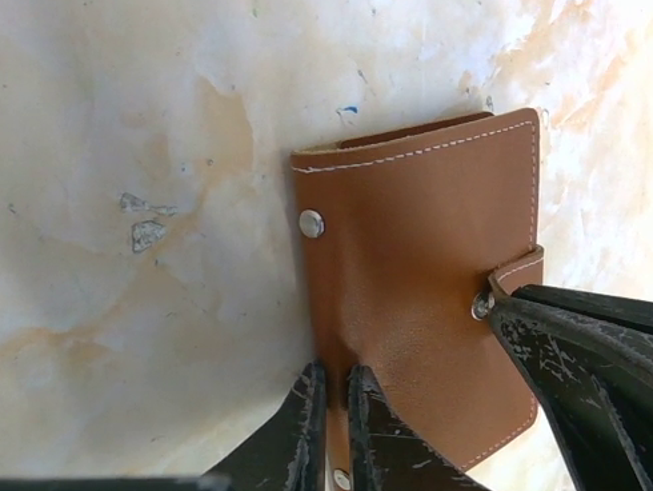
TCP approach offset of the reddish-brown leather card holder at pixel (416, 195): 3 cm
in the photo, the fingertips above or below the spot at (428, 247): Below
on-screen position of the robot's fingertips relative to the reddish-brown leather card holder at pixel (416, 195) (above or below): Below
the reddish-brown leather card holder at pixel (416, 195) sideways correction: Right: 2 cm
